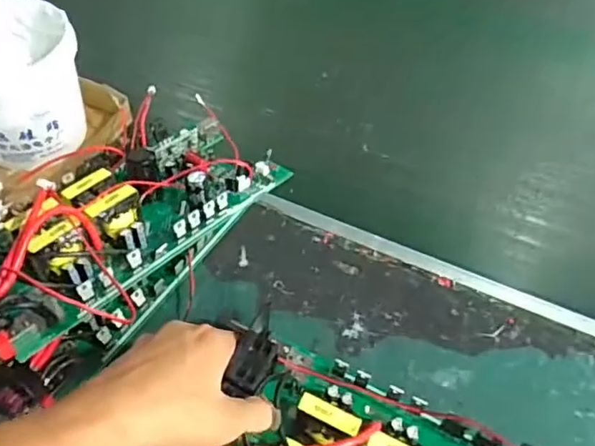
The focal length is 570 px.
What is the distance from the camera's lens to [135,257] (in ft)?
1.30

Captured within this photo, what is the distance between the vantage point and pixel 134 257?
15.57 inches

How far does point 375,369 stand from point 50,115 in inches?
14.12

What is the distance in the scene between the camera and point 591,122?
147.3 centimetres

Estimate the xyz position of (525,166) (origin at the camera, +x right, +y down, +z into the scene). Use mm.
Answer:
(643, -160, 1687)

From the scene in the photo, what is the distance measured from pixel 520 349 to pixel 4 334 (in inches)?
14.96

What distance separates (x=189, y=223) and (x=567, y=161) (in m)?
1.42

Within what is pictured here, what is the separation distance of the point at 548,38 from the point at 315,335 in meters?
1.24

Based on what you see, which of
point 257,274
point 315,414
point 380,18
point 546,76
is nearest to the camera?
point 315,414

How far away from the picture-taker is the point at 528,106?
1552 mm

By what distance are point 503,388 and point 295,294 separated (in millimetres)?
172

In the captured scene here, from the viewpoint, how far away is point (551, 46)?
4.731ft

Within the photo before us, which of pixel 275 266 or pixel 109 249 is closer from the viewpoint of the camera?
pixel 109 249

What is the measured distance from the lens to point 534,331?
18.85 inches

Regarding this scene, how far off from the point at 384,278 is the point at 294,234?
0.09 m

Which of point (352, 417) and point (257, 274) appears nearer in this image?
point (352, 417)

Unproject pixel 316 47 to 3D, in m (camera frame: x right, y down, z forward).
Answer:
(0.028, -0.271, 0.881)

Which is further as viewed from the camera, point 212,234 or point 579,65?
point 579,65

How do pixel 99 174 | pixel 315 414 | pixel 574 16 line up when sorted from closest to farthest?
pixel 315 414 < pixel 99 174 < pixel 574 16

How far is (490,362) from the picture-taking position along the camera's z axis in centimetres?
45.9

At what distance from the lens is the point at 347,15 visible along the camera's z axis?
0.86m

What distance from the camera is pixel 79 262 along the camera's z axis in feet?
1.26

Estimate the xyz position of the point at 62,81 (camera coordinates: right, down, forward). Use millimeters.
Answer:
(-215, -130, 501)
